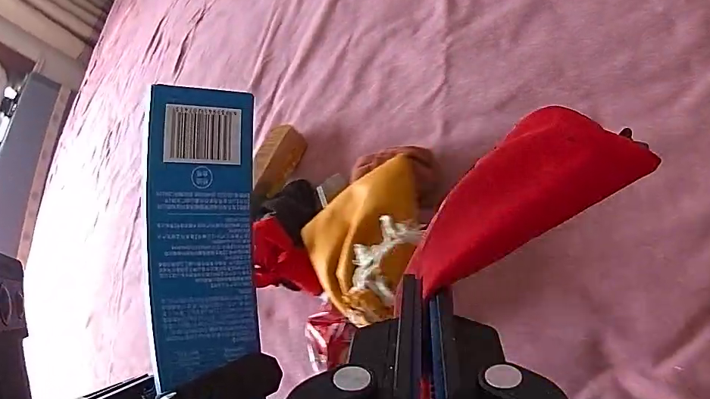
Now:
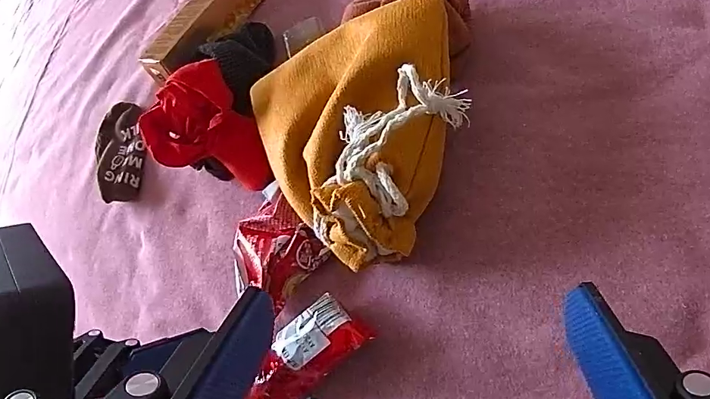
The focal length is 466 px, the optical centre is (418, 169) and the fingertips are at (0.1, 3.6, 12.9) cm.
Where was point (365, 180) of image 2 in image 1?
[372, 288]
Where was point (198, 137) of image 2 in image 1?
[273, 267]
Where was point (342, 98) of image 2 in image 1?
[354, 237]
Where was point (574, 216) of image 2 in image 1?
[501, 289]
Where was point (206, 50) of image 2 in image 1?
[268, 206]
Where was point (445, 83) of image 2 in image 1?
[413, 221]
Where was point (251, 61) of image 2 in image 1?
[300, 211]
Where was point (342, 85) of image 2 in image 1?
[353, 229]
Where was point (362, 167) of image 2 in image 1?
[369, 280]
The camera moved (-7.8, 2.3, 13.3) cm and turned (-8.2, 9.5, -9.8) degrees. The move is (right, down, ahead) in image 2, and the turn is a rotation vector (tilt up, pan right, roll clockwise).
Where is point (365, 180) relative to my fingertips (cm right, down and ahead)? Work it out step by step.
Same point in image 1: (372, 288)
Lens distortion: small
Corrected for the turn = (372, 288) rotated by (8.2, -9.5, 9.8) degrees = (280, 206)
Disparity in x = 280 - 365 = -85 px
Pixels from centre = 280 - 418 = -138 px
Depth = (focal length * move right - pixels from centre * move ahead) / disparity = (466 * (-7.8) - (-138) * 13.3) / (-85) = (-3634.8 - (-1835.4)) / (-85) = -1799.4 / (-85) = 21.2 cm
Right of the camera = (x - centre x) * depth / focal length = (365 - 418) * 21.2 / 466 = -2.4 cm
Down from the camera = (y - centre y) * depth / focal length = (180 - 169) * 21.2 / 466 = 0.5 cm
From the fingertips = (right, down, depth) - fingertips = (-2.4, 0.5, 21.2) - (0.1, 3.6, 12.9) = (-2.5, -3.1, 8.3) cm
Between the fingers? no
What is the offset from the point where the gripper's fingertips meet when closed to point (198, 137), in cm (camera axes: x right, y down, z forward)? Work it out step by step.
Same point in image 1: (273, 267)
Lens distortion: too large to triangulate
Depth by eye: about 26.3 cm
Right of the camera: about -13.5 cm
Down from the camera: about -2.0 cm
From the fingertips = (right, down, depth) - fingertips = (-13.5, -2.0, 26.3) - (0.1, 3.6, 12.9) = (-13.6, -5.6, 13.4) cm
Between the fingers? no
